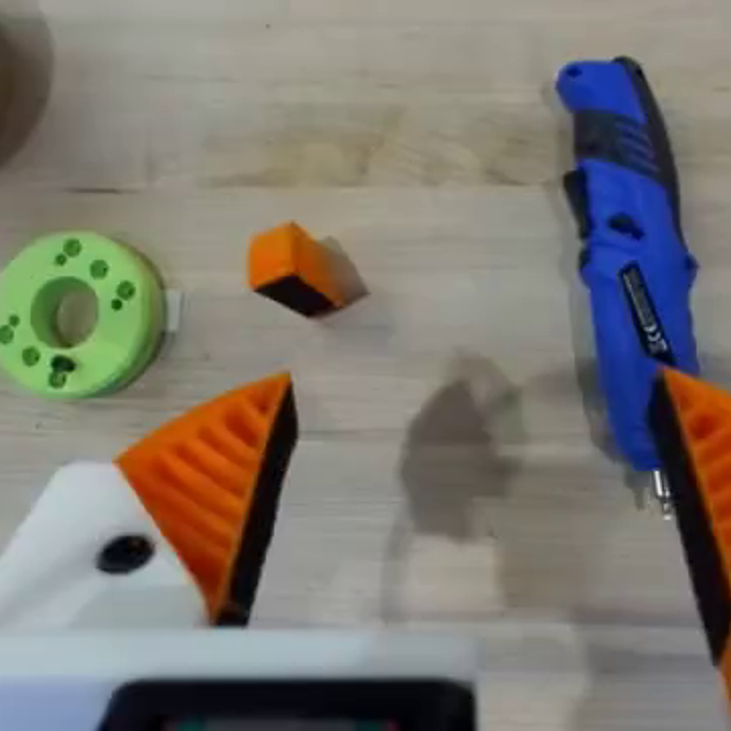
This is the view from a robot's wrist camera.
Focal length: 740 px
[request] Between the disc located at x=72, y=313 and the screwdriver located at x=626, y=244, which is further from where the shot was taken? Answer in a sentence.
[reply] Comparing the disc located at x=72, y=313 and the screwdriver located at x=626, y=244, the more distant object is the disc.
